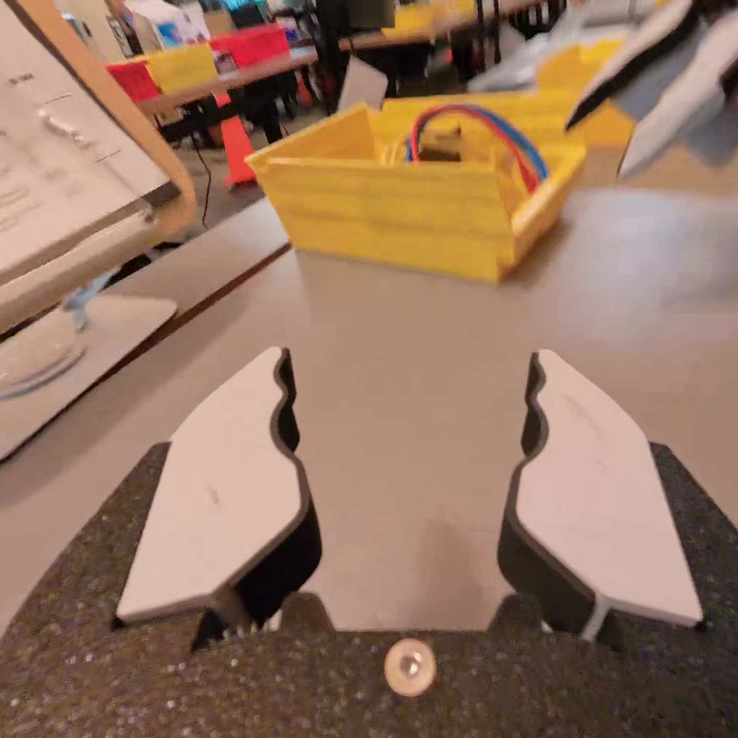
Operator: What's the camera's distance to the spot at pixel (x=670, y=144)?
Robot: 0.216 meters.
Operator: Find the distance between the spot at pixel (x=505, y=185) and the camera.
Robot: 0.476 meters.
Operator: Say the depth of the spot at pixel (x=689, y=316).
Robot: 0.283 meters.
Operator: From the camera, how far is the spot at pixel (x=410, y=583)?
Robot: 0.194 meters.
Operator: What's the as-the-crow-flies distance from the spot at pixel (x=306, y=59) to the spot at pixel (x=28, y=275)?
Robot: 2.117 meters.
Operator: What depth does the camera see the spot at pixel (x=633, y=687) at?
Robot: 0.043 meters.
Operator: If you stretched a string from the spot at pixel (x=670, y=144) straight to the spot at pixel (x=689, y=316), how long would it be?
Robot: 0.130 meters.
